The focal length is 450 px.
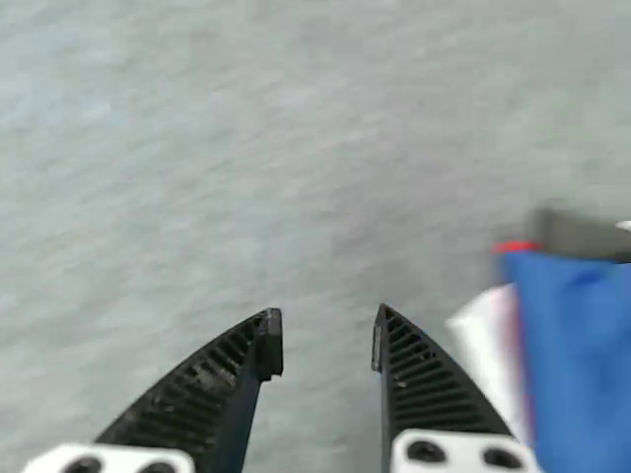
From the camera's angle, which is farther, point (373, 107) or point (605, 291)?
point (373, 107)

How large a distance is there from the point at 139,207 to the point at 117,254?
0.026 meters

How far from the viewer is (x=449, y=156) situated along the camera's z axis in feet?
0.854

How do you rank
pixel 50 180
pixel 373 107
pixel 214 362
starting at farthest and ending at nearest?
pixel 373 107 → pixel 50 180 → pixel 214 362

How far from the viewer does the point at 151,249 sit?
22.3 cm

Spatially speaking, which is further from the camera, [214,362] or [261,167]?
[261,167]

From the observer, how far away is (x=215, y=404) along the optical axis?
8.9 cm

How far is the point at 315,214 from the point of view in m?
0.240

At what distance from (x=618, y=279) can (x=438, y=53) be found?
0.523 ft

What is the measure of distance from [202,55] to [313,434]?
205 mm

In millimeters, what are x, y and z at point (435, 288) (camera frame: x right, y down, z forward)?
(70, 30, 243)

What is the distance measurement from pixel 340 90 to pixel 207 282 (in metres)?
0.130

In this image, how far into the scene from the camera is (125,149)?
23.0cm

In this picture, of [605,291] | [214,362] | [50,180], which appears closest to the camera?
[214,362]

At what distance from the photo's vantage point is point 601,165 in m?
0.279

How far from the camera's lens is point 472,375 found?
0.240m

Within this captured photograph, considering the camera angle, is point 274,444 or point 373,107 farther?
point 373,107

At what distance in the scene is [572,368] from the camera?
19.0 centimetres

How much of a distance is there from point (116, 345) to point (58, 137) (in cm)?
10.7

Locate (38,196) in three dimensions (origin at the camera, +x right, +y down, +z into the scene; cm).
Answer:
(-12.9, -1.7, 21.9)

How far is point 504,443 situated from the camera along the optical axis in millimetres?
74

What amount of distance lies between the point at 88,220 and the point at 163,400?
158 millimetres

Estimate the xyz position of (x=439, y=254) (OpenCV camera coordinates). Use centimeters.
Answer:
(7.4, 1.2, 24.7)
